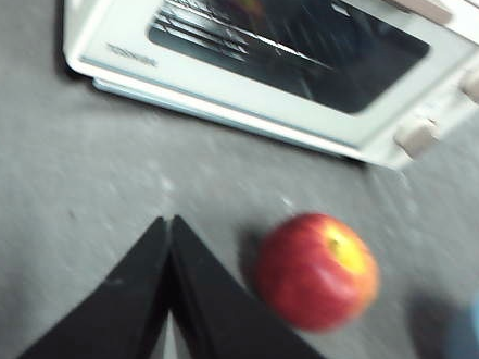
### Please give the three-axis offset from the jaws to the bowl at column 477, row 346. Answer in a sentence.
Relative to the jaws and in their own frame, the bowl is 21.4 centimeters to the right, 20.5 centimeters down and 16.1 centimeters forward.

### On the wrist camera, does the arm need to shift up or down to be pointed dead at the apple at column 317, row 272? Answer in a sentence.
For the fingers to point right at the apple at column 317, row 272, the wrist-cam view says move down.

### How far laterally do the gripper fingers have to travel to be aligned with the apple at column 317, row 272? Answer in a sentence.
The arm's lateral step to align the jaws with the apple at column 317, row 272 is 9.0 centimeters to the right.

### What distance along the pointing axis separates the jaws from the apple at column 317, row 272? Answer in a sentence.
The remaining forward travel before the fingers are even with the apple at column 317, row 272 is 14.6 centimeters.

